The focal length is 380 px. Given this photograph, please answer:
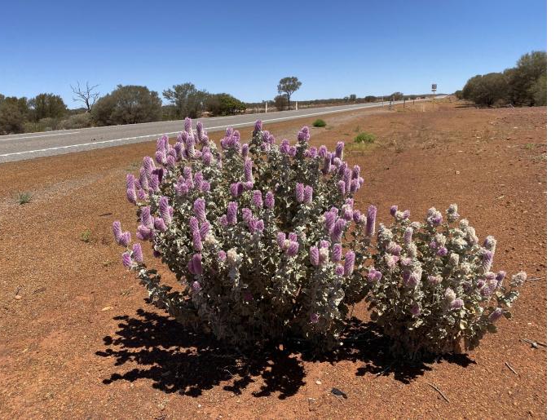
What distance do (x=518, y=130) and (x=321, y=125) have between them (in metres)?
9.64

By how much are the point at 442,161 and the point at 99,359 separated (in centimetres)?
840

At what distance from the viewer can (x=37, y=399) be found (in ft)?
7.54

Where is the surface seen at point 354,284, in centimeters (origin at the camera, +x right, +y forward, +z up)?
(48, 246, -48)

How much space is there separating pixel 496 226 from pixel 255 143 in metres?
3.41

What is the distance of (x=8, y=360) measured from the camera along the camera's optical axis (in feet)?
8.76

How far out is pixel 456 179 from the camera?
708cm

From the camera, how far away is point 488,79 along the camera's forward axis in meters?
45.8

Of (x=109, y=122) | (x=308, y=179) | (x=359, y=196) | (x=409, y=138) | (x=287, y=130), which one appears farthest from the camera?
(x=109, y=122)

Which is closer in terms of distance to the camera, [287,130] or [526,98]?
[287,130]

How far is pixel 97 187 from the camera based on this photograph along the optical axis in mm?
7522

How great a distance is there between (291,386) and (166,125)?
79.0 feet

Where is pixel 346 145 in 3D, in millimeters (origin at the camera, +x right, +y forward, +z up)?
(2100, 12218, 2054)

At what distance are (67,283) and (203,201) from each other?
2.50m

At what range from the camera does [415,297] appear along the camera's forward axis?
2248 millimetres

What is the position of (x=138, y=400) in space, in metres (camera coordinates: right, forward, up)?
(-0.85, 2.26, -1.14)

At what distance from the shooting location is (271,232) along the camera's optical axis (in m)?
2.18

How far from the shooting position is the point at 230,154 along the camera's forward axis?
9.35ft

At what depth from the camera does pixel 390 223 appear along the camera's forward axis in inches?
203

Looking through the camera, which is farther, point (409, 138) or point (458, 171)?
point (409, 138)

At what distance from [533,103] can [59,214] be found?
42007 mm

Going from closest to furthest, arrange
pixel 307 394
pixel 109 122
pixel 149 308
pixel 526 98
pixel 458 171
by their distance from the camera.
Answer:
pixel 307 394
pixel 149 308
pixel 458 171
pixel 109 122
pixel 526 98

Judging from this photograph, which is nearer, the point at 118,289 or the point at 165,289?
the point at 165,289
